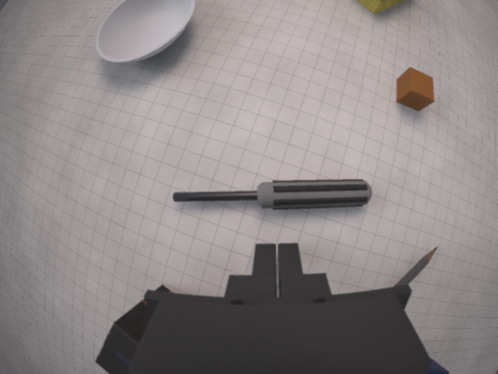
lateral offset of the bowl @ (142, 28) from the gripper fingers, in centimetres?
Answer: 12.6 cm left
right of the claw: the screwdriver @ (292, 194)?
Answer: yes
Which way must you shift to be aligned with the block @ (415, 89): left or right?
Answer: right
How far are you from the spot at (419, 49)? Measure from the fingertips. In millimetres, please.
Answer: 242 mm
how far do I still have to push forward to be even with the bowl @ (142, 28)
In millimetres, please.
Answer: 77 mm
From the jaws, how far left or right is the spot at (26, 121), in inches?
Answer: 10.8 in left
